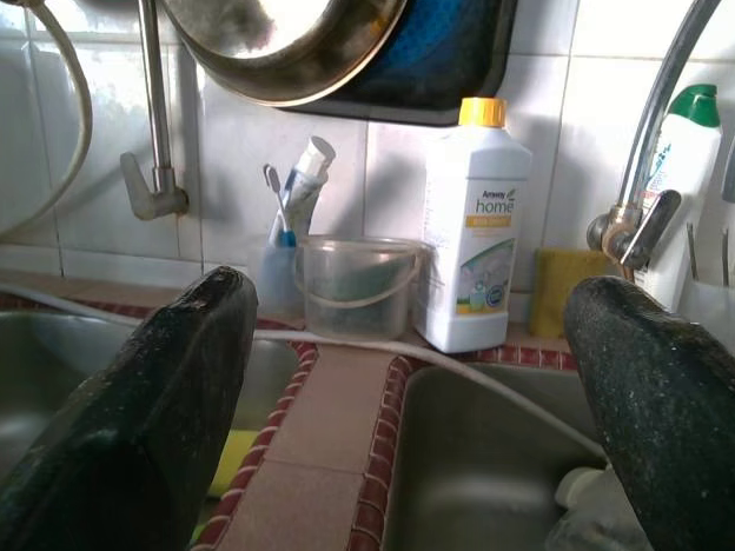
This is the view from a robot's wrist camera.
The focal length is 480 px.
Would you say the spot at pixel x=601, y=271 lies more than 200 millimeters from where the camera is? yes
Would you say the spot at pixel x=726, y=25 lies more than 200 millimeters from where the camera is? yes
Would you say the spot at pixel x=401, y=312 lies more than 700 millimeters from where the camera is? no
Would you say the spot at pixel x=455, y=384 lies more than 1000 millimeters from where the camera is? no
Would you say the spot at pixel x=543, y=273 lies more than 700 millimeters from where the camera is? no
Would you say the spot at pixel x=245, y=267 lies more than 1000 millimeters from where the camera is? no
